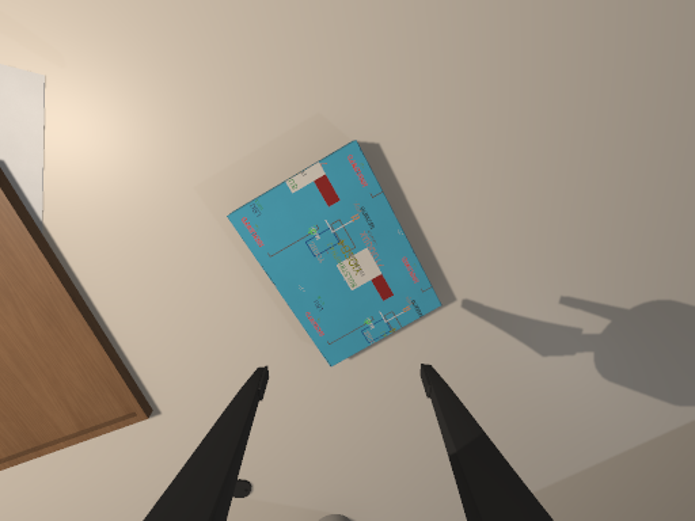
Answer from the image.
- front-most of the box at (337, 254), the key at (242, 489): The box.
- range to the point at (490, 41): 30.4 centimeters.
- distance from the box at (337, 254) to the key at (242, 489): 30.9 centimeters.
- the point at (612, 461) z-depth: 47.2 centimeters.
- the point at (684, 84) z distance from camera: 33.4 centimeters.
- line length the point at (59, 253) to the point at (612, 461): 69.0 centimeters.
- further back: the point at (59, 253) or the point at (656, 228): The point at (656, 228).
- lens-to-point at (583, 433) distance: 45.1 centimeters.
